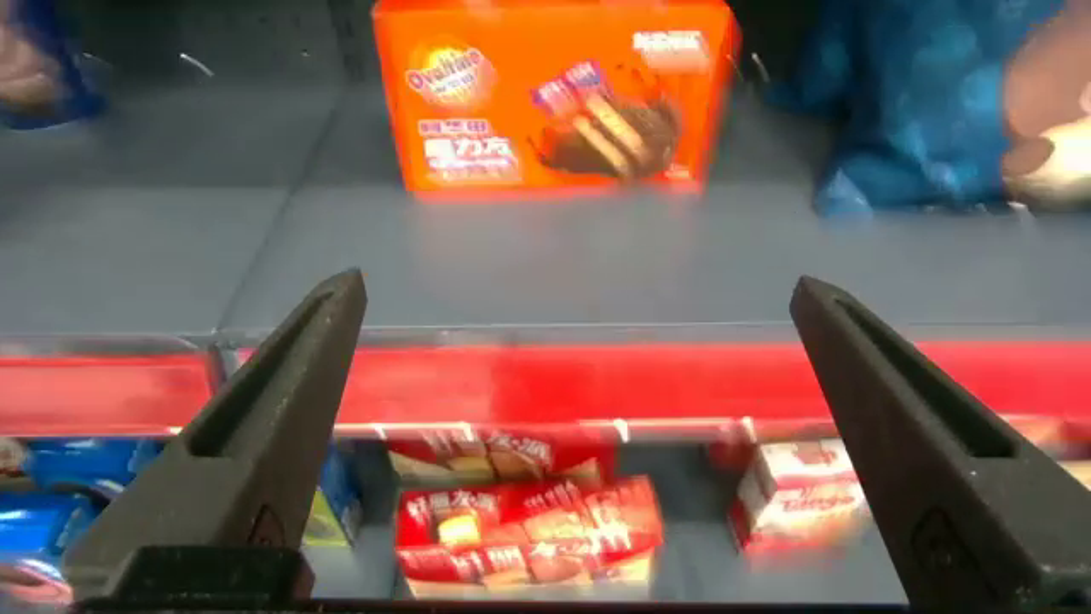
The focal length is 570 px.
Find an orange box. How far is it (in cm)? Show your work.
Position in the image: (554, 94)
Opposite edges: (387, 97), (723, 97)
Apparent size = 723 - 387 = 336 px
Actual size: about 18.2 cm
Depth = focal length * actual size / apparent size = 570 * 18.2 / 336 = 30.9 cm
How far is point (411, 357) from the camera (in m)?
0.251
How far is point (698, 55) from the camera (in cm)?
29.5
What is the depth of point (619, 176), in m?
0.342
